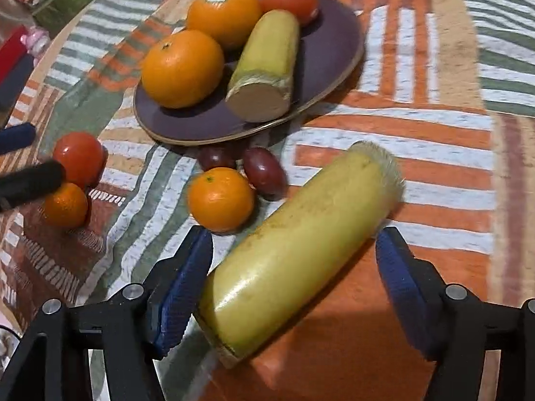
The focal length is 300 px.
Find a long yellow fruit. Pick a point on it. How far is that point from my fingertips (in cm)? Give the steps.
Where the fingertips would meet: at (295, 242), depth ≈ 12.9 cm
Long yellow fruit: at (296, 254), depth ≈ 10.6 cm
Ahead = object depth − fingertip depth = 10.6 − 12.9 = -2.3 cm
Right of the fingertips ≈ 0.0 cm
Down from the fingertips ≈ -0.2 cm
Straight-line distance = √(ahead² + right² + down²) = √((-2.3)² + 0.0² + (-0.2)²) = 2.3 cm
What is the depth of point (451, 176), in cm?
14.4
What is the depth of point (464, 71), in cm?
18.7
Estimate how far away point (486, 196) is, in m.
0.134
